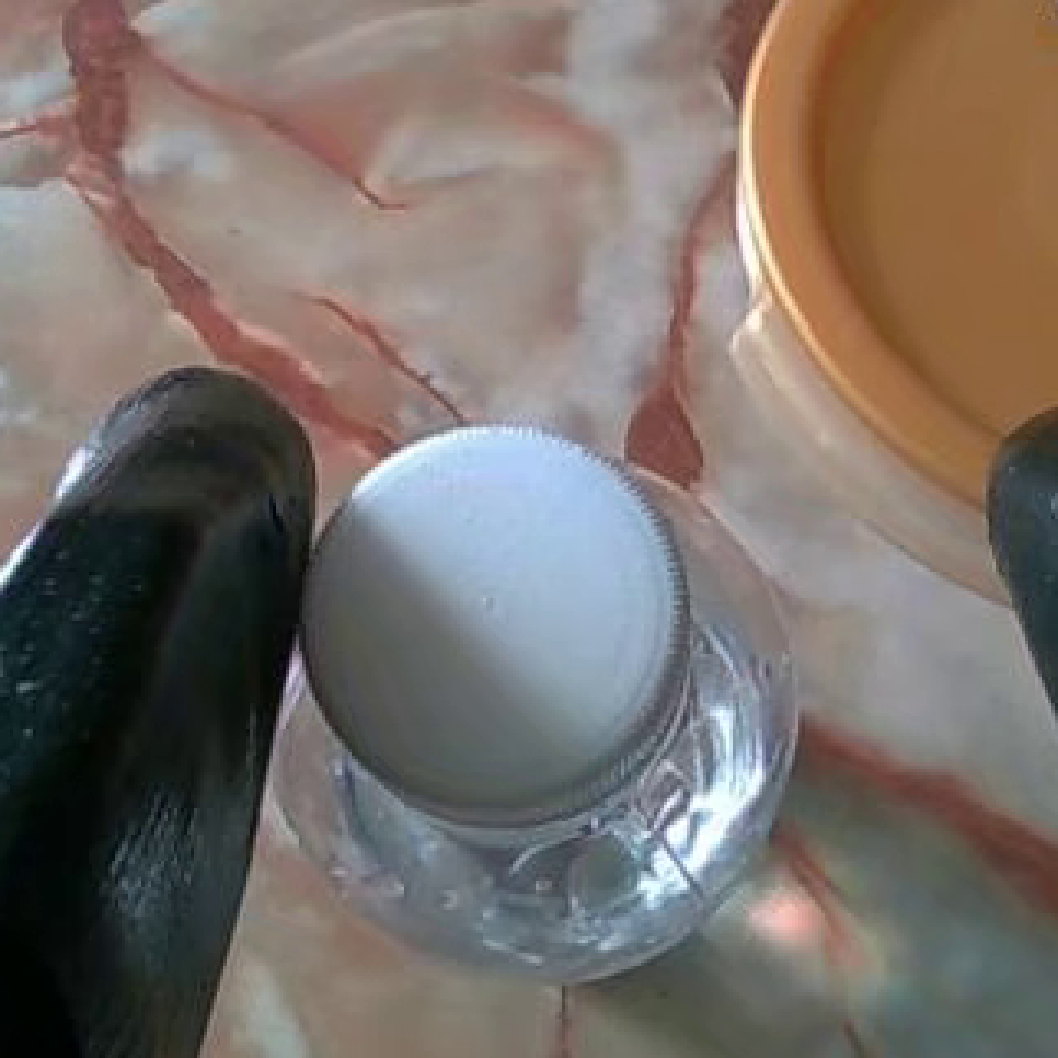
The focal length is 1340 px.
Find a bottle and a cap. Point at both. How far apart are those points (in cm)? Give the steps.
Bottle: pixel (537, 747), depth ≈ 8.9 cm
Cap: pixel (491, 619), depth ≈ 9.3 cm
Offset in the image plane ≈ 0.9 cm
Depth offset = 9.3 - 8.9 = 0.4 cm
Distance = √(offset in the image plane² + depth offset²) = √(0.9² + 0.4²) = 1.0 cm
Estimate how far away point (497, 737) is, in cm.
9.0
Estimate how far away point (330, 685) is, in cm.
9.3
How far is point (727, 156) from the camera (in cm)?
26.2
